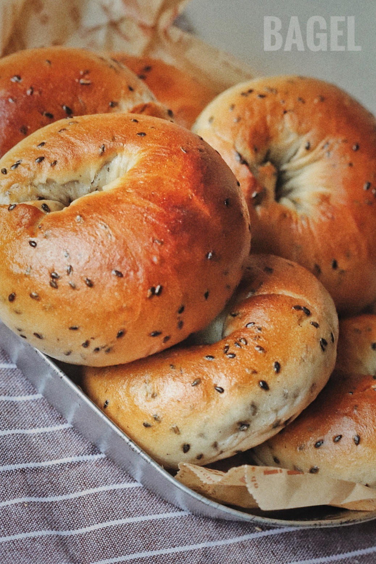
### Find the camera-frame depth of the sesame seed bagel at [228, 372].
Approximately 0.319 m

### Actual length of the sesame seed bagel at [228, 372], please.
Approximately 0.090 m

